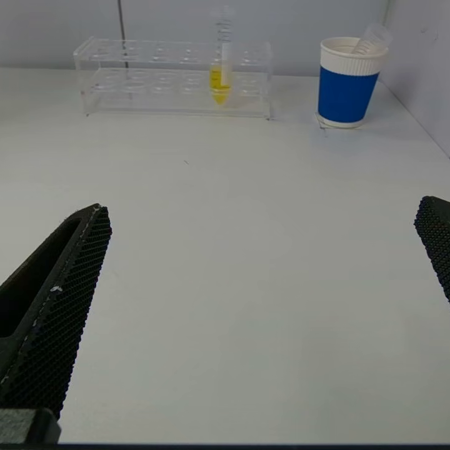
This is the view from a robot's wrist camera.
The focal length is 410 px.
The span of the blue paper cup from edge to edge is 2.5 inches.
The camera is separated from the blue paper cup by 17.9 inches.
